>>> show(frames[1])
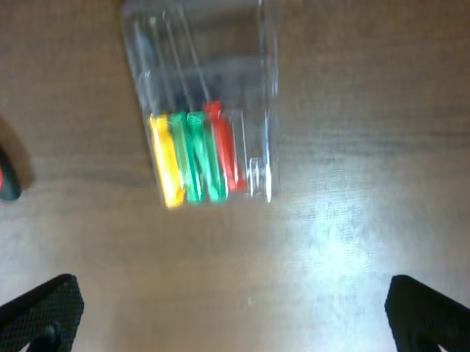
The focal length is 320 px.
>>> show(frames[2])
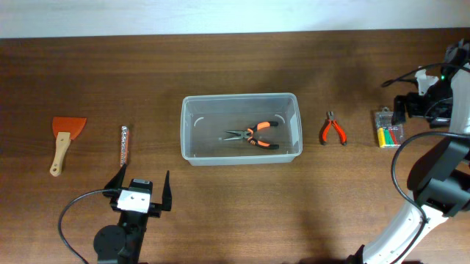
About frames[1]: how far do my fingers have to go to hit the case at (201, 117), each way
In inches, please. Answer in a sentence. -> Move the gripper 0.7 inches left, 1.1 inches up and 4.0 inches forward.
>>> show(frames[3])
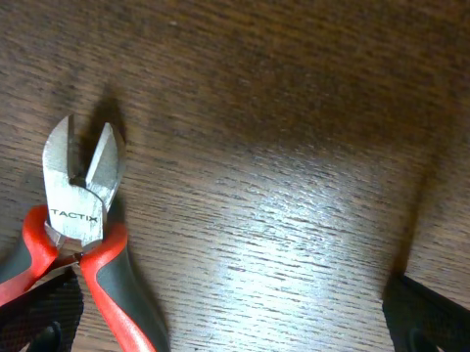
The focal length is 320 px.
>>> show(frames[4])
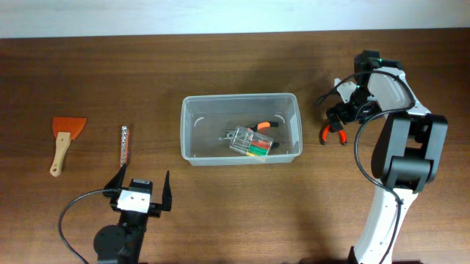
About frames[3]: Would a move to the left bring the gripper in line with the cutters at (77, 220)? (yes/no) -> yes
